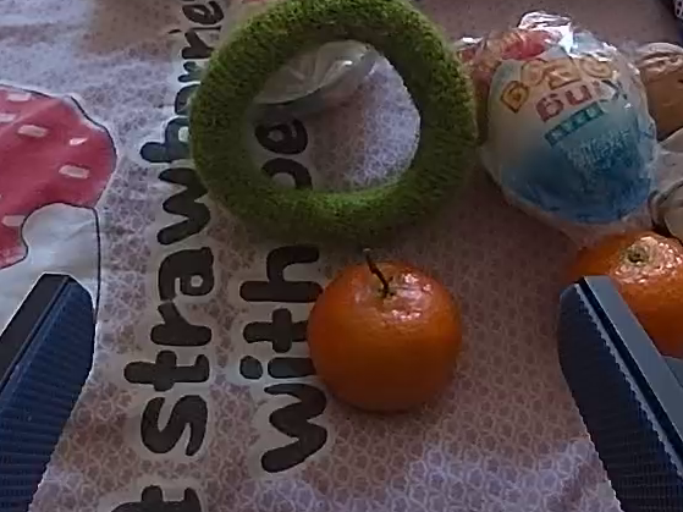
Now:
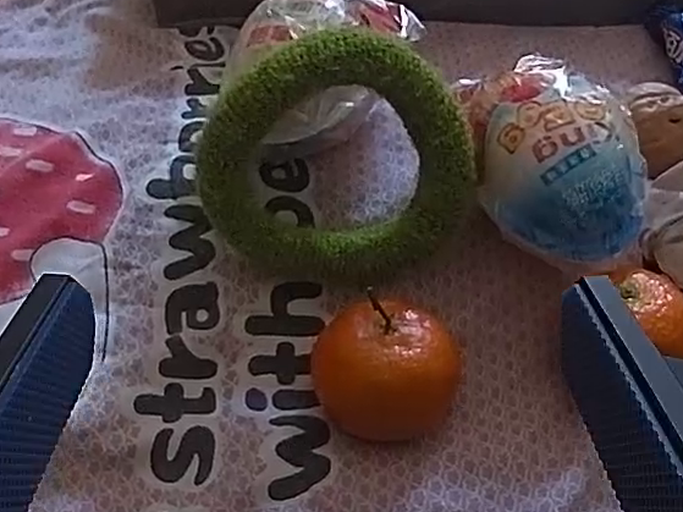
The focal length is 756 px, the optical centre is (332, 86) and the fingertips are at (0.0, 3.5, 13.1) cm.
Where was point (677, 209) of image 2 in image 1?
out of view
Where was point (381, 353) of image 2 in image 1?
[380, 318]
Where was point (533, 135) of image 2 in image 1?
[537, 93]
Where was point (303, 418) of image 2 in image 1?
[299, 386]
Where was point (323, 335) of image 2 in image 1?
[320, 300]
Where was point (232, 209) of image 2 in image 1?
[226, 171]
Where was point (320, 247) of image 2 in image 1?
[318, 210]
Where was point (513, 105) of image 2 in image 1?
[517, 63]
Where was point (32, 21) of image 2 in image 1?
out of view
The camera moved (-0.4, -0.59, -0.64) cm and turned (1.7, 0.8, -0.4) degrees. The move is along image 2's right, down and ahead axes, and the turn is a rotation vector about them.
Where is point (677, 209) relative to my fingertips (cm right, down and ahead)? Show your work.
In image 1: out of view, so can't triangulate
Depth ≈ 20.8 cm
Right of the camera ≈ 10.4 cm
Down from the camera ≈ 3.7 cm
Offset = (right, down, depth) − fingertips = (10.4, 3.7, 20.8) − (0.0, 3.5, 13.1) = (10.4, 0.2, 7.7) cm
Would closing now pinch that exact spot? no
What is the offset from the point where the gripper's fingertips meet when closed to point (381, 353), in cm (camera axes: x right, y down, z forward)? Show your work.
In image 1: (380, 318)
Lens distortion: too large to triangulate
Depth ≈ 17.7 cm
Right of the camera ≈ 1.2 cm
Down from the camera ≈ 6.6 cm
Offset = (right, down, depth) − fingertips = (1.2, 6.6, 17.7) − (0.0, 3.5, 13.1) = (1.2, 3.1, 4.6) cm
Would closing now pinch that exact spot? no
